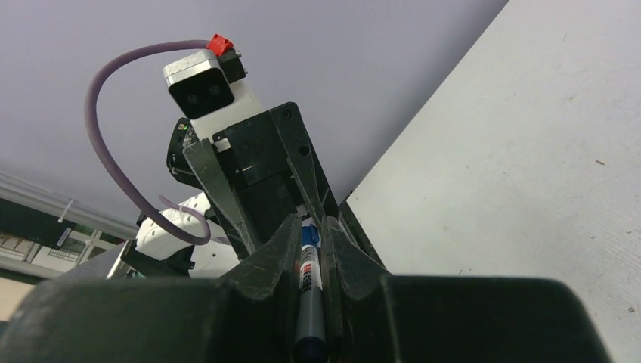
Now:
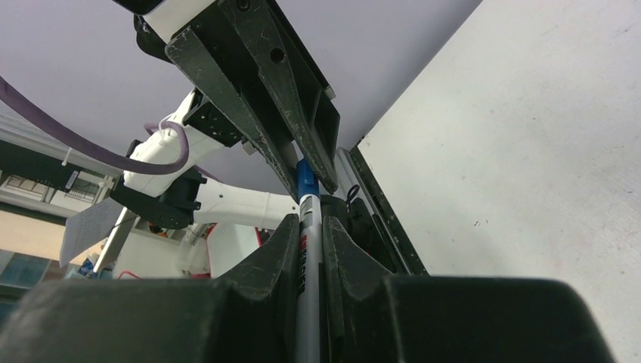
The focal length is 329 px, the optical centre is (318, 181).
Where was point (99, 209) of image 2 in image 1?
[88, 267]
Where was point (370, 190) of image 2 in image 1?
[359, 242]
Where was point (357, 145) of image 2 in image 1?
[346, 199]
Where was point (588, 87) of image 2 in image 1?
[547, 144]
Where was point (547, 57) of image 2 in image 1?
[510, 119]
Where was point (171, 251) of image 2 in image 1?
hidden
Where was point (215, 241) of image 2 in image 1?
hidden
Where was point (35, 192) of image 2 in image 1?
[17, 251]
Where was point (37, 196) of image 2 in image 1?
[19, 255]
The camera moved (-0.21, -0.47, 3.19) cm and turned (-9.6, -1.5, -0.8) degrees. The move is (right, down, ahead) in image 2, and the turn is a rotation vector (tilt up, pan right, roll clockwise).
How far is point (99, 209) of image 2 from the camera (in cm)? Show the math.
Same point in image 1: (88, 267)
Lens distortion: small
With the camera's turn undone = (88, 267) rotated by (9.6, 1.5, 0.8) degrees = (106, 206)
Parallax in x = 106 - 99 = 7 px, too small to triangulate
Depth by eye ≈ 83.0 cm
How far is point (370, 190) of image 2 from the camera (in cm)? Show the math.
Same point in image 1: (359, 242)
Lens distortion: small
With the camera's turn undone = (359, 242) rotated by (9.6, 1.5, 0.8) degrees = (367, 187)
Parallax in x = 367 - 370 = -3 px, too small to triangulate
Depth by eye ≈ 71.7 cm
